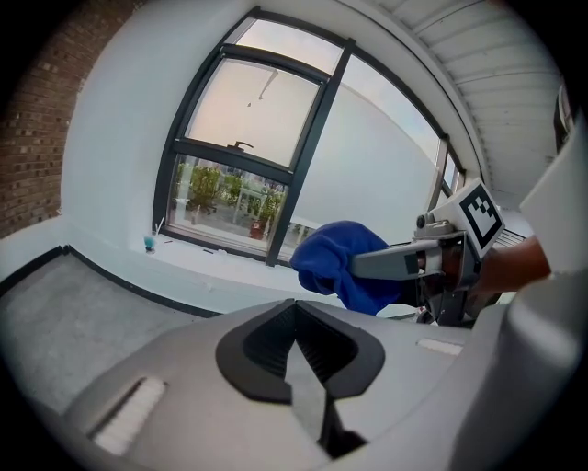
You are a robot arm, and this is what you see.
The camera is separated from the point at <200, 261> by 0.778 m.
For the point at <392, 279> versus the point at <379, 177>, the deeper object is the point at <379, 177>.
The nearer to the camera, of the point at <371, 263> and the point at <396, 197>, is the point at <371, 263>.
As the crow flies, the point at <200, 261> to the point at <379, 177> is 1.583 m.
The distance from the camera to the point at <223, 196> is 0.958 m.
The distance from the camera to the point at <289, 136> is 0.859 m.
